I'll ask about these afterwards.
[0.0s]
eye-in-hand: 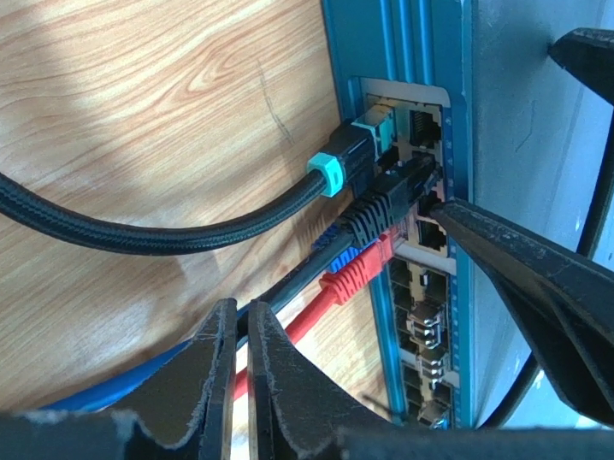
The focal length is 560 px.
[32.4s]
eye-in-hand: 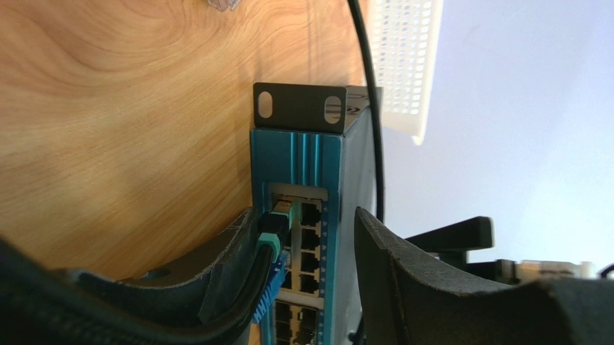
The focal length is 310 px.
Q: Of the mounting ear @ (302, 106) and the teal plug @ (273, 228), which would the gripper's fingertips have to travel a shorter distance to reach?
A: the teal plug
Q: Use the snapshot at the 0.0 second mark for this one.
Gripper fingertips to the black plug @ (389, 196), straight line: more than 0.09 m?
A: no
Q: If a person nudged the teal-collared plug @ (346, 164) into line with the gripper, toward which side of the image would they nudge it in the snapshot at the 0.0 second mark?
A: left
